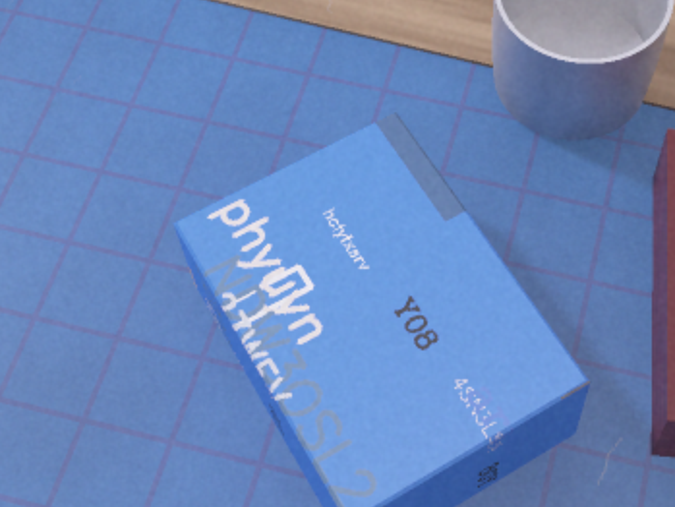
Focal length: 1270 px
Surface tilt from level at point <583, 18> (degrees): 0°
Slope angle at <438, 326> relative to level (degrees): 0°
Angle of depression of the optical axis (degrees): 62°
